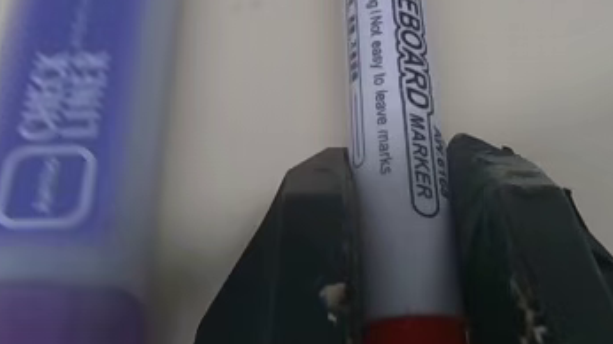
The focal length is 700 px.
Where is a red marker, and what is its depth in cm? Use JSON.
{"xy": [415, 327], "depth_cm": 8.2}
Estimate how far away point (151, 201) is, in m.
0.10
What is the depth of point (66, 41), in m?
0.11
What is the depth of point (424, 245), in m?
0.09
